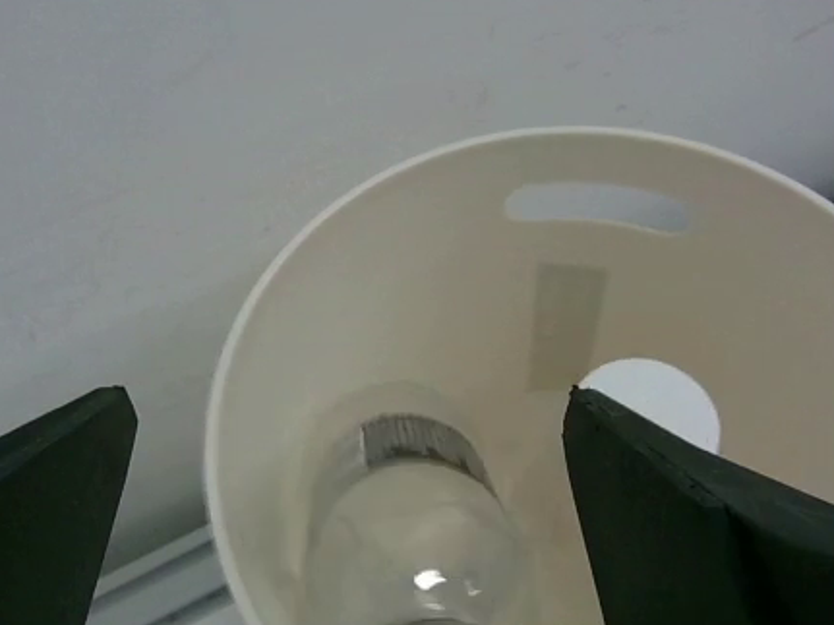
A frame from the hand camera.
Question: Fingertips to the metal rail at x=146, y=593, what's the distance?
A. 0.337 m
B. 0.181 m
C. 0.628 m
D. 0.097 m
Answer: A

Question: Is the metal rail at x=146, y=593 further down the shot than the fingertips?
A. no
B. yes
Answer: B

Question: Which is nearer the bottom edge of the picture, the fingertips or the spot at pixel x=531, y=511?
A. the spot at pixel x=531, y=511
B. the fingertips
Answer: A

